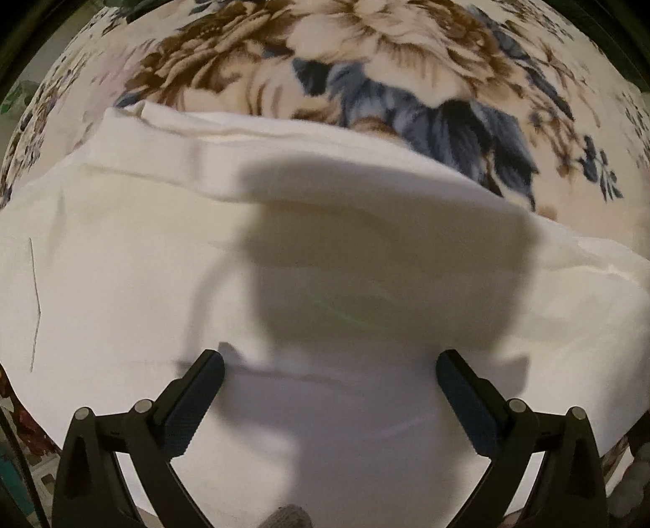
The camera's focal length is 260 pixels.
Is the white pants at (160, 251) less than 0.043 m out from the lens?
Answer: No
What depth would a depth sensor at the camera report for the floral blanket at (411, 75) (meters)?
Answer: Approx. 0.113 m
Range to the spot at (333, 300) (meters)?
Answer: Approx. 0.100 m
